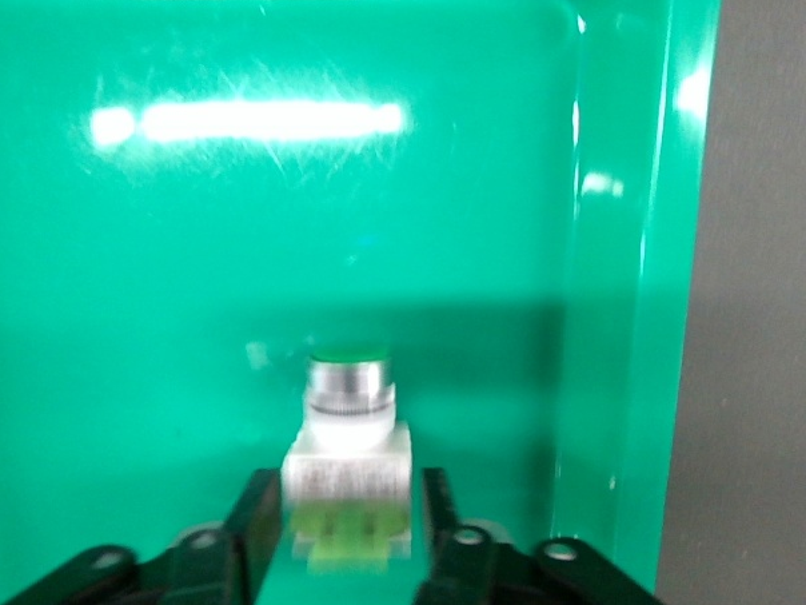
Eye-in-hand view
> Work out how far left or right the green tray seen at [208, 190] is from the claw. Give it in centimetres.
left by 4.5 cm
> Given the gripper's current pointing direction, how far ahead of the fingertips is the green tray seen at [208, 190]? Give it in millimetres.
approx. 8 mm
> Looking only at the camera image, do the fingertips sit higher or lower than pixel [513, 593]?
higher
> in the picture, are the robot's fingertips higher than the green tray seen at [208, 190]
no
